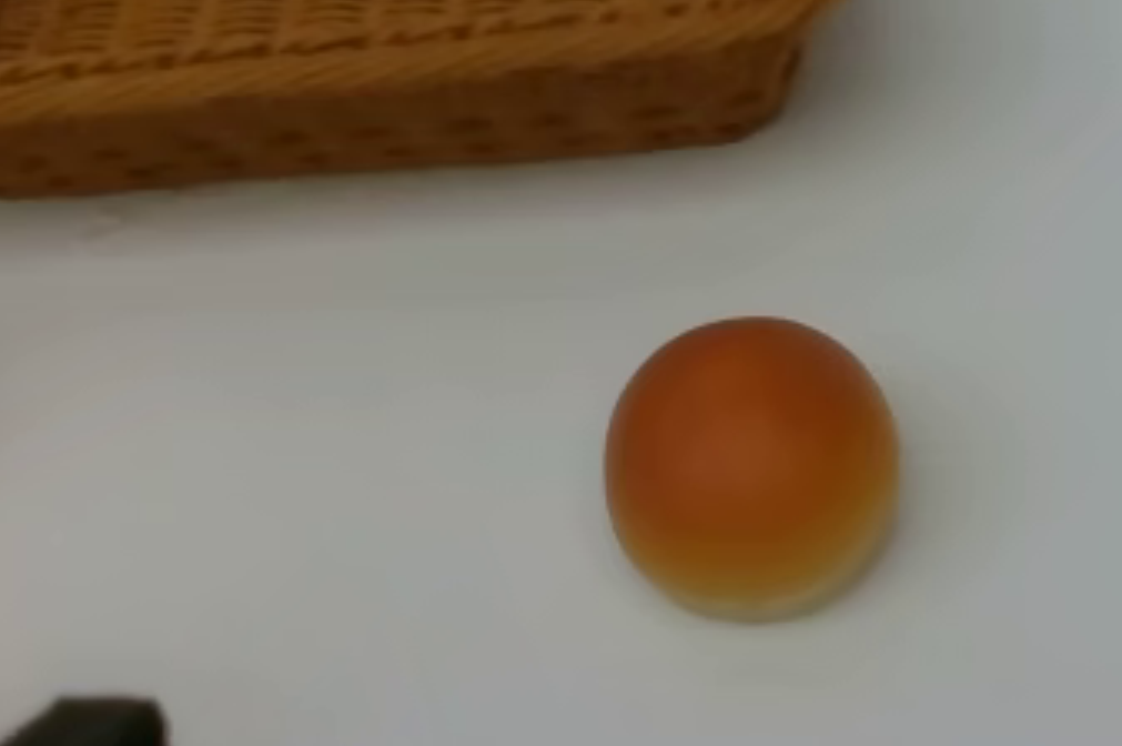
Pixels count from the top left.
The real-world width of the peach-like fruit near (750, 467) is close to 6 cm.
